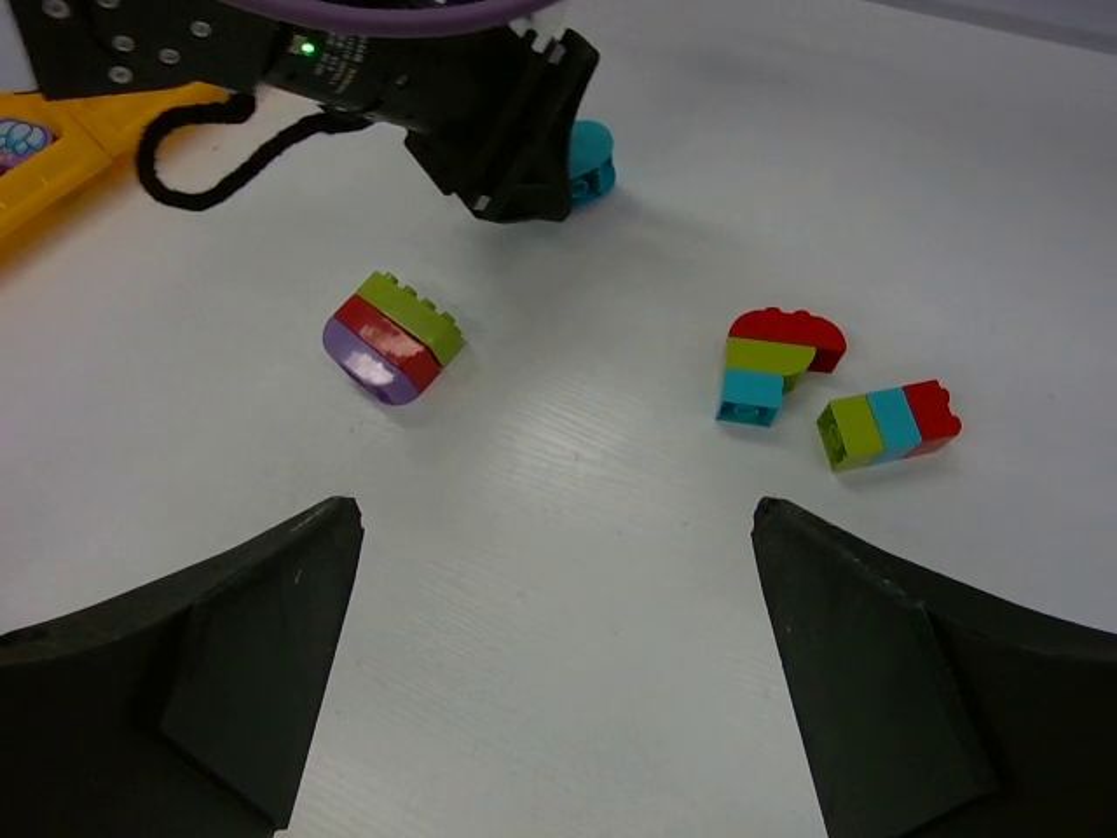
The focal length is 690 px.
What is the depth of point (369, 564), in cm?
38.5
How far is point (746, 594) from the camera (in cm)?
35.8
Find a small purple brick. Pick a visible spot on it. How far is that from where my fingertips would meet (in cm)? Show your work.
Where the fingertips would meet: pixel (552, 513), depth ≈ 14.9 cm
Small purple brick: pixel (358, 358), depth ≈ 39.7 cm
Ahead = object depth − fingertip depth = 39.7 − 14.9 = 24.8 cm
Right of the fingertips ≈ -11.2 cm
Down from the fingertips ≈ -5.4 cm
Straight-line distance = √(ahead² + right² + down²) = √(24.8² + (-11.2)² + (-5.4)²) = 27.7 cm
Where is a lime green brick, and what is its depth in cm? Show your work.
Position in the image: (416, 315)
Edge pixels: (370, 277), (460, 352)
Size in the image = √((460 − 370)² + (352 − 277)²) = 117 px
True size ≈ 7.0 cm
Distance from the camera = focal length × true size ÷ size in the image = 690 × 7.0 ÷ 117 = 41.3 cm
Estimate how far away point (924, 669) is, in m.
0.08
